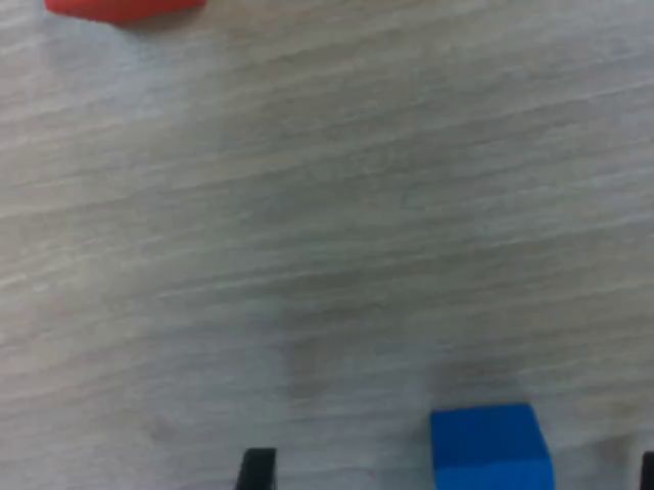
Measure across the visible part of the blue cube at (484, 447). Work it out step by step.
Physical size ≈ 2.5 cm
Edges: (432, 447), (546, 447)
Size in the image = 546 - 432 = 114 px
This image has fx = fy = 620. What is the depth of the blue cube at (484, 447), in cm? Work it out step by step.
Distance = focal length × physical size / size in the image = 620 × 2.5 / 114 = 13.6 cm
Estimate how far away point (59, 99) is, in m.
0.154
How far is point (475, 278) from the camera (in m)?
0.152
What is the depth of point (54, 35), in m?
0.151
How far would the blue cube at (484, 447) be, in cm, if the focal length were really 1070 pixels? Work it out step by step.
Distance = focal length × physical size / size in the image = 1070 × 2.5 / 114 = 23.5 cm
